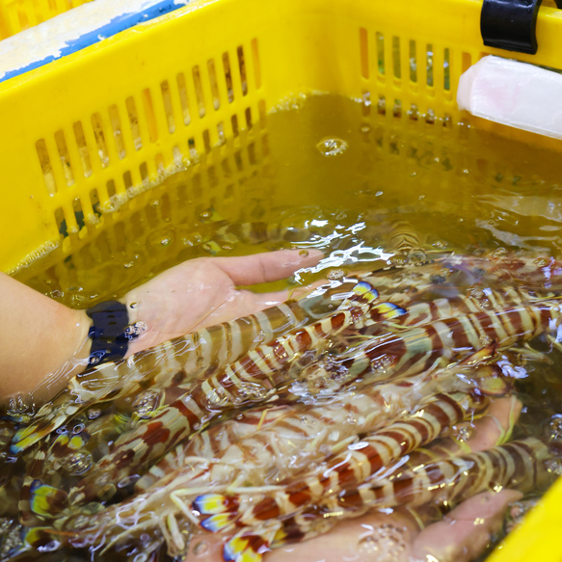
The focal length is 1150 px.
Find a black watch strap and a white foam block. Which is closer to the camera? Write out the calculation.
Black watch strap: pixel (109, 333), depth ~ 68.5 cm
White foam block: pixel (549, 103), depth ~ 76.8 cm
Compare the depths: 68.5 < 76.8
Answer: black watch strap
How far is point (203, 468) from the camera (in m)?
0.584
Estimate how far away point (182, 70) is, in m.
0.786
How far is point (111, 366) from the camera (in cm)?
65.8
